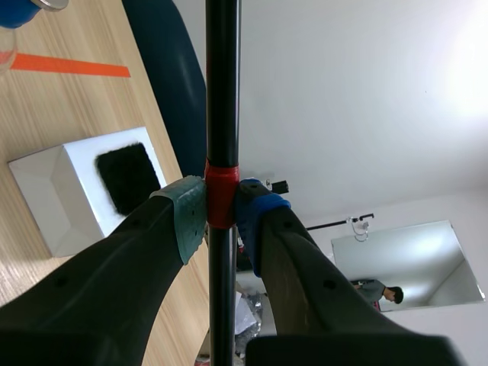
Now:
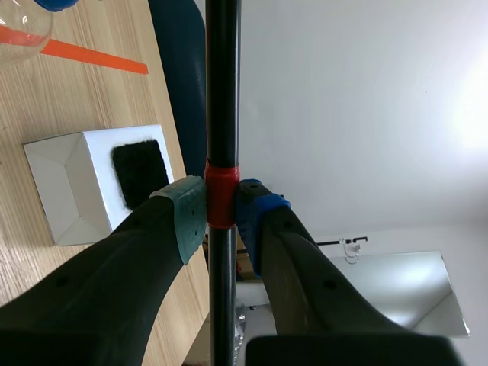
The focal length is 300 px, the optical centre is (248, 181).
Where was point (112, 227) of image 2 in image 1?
[105, 233]
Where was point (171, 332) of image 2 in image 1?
[183, 327]
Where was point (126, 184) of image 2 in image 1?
[114, 190]
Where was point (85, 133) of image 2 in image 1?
[66, 145]
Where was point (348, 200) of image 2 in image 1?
[351, 179]
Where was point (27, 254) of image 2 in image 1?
[25, 269]
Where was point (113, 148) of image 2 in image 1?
[97, 156]
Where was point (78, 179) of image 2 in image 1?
[65, 191]
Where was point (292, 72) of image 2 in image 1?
[281, 56]
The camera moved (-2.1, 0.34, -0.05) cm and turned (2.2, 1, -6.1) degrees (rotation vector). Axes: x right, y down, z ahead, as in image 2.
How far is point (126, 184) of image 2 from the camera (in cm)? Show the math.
Same point in image 1: (114, 190)
Lens distortion: small
With the camera's turn undone = (114, 190) rotated by (-2.2, -1, 6.1) degrees = (107, 187)
Disparity in x = 107 - 126 = -19 px
Pixels from centre = 107 - 248 = -141 px
Depth = (focal length * move right - pixels from centre * move ahead) / disparity = (300 * (-2.1) - (-141) * (-0.05)) / (-19) = (-630 - 7.05) / (-19) = -637.05 / (-19) = 33.5 cm
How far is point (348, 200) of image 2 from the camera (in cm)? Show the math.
Same point in image 1: (351, 179)
Lens distortion: small
With the camera's turn undone = (351, 179) rotated by (-2.2, -1, 6.1) degrees = (344, 201)
Disparity in x = 344 - 348 = -4 px, too small to triangulate
Depth by eye ≈ 211.2 cm
